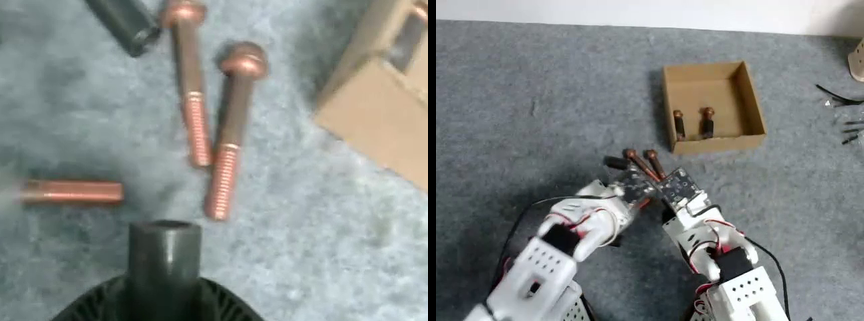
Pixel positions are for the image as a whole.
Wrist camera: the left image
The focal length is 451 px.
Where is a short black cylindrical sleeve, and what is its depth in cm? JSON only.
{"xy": [163, 266], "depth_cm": 10.7}
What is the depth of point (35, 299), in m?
0.154
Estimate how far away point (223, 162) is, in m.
0.174
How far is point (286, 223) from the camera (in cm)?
17.8
